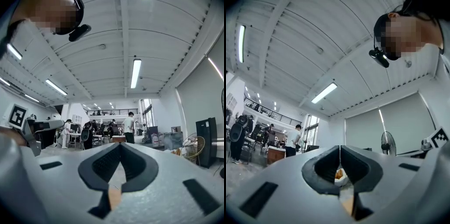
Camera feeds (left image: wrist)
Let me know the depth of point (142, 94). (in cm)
321.4 cm
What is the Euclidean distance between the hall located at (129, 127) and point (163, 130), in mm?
2188 mm
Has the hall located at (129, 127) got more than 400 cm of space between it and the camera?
no
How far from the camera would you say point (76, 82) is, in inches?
93.6 in
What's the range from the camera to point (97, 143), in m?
3.211 m
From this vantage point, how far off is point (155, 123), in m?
3.778 m
